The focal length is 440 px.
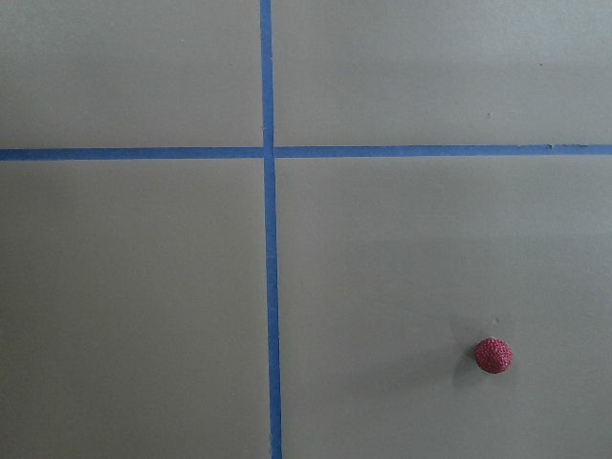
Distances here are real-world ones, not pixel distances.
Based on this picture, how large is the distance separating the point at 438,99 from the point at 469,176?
0.08m

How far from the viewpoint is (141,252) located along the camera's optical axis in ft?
1.26

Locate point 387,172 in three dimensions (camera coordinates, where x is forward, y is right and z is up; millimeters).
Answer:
(405, 74, 54)

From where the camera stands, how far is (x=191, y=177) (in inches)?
15.34

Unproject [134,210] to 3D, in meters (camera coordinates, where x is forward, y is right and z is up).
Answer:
(0.385, -0.149, 0.018)

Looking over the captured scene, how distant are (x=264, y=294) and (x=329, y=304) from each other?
0.193 feet

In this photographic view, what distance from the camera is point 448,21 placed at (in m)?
0.41

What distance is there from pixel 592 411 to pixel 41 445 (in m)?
0.50

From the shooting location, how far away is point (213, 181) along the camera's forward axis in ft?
1.28

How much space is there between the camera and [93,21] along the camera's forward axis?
15.15 inches

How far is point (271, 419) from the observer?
0.39 m

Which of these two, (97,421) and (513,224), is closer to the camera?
(97,421)

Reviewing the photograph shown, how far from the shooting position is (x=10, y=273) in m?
0.38

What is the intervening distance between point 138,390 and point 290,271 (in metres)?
0.17

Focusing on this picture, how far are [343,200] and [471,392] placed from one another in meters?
0.21

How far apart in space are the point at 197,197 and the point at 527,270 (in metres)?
0.31

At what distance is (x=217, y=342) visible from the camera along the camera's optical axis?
389 mm

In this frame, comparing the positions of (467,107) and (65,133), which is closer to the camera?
(65,133)

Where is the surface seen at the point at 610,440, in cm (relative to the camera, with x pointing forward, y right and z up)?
(41.7, 28.8, -19.7)

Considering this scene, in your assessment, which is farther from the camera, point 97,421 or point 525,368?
point 525,368

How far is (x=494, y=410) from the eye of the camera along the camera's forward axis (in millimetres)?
409
